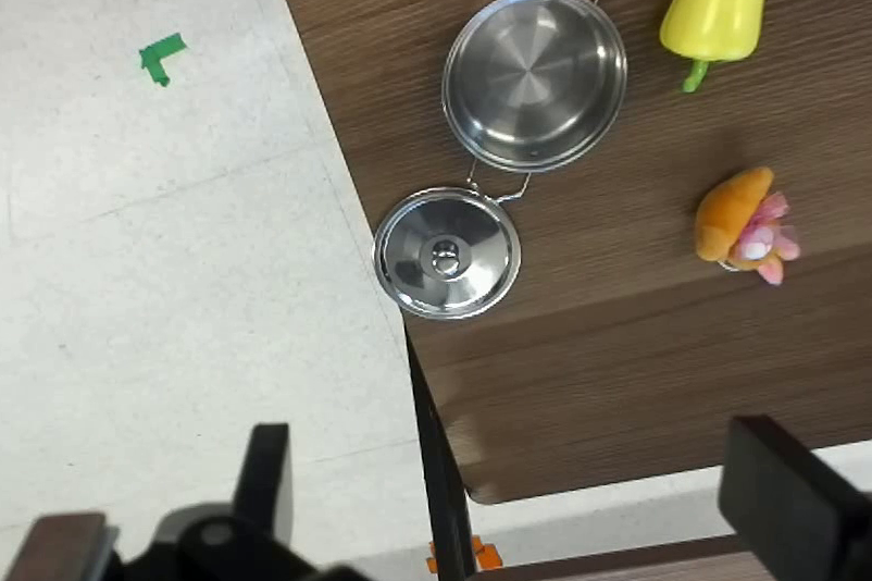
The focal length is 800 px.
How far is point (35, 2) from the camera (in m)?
1.185
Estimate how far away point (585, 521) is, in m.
1.721
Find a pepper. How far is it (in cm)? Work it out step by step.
Pixel: (713, 13)
Edge pixels: (665, 19), (758, 35)
Size in pixels = sqrt((758 - 665)^2 + (35 - 19)^2) = 94 px
Physical size ≈ 5.0 cm
Distance from the camera = focal length * physical size / size in pixels = 800 * 5.0 / 94 = 42.6 cm
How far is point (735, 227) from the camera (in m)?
0.493
